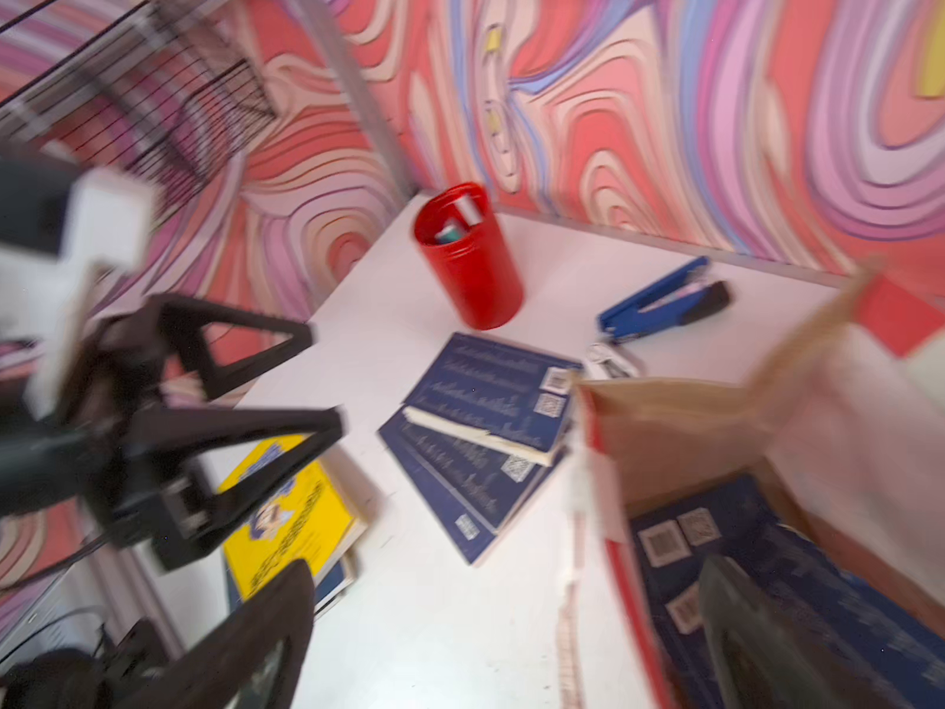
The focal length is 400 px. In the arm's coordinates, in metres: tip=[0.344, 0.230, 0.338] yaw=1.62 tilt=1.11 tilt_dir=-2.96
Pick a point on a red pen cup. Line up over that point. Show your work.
Red pen cup: at (471, 264)
Spot straight below the gripper: (605, 643)
Offset right in the image ≈ -0.108 m
Offset up in the image ≈ 0.358 m
Image right, in the arm's axes = (cos(yaw), sin(yaw)) = (cos(1.62), sin(1.62)) = (-0.049, 0.999)
Image up, in the arm's axes = (-sin(yaw), cos(yaw)) = (-0.999, -0.049)
Move = offset right × image right + offset up × image up = -0.108 × (-0.049, 0.999) + 0.358 × (-0.999, -0.049) = (-0.352, -0.125) m
New position = tip + move = (0.344, 0.230) + (-0.352, -0.125) = (-0.008, 0.105) m
Length of the move = √((-0.352)² + (-0.125)²) = 0.374 m
Lined up to begin with (within 0.02 m)? 0.374 ≥ 0.02, so no
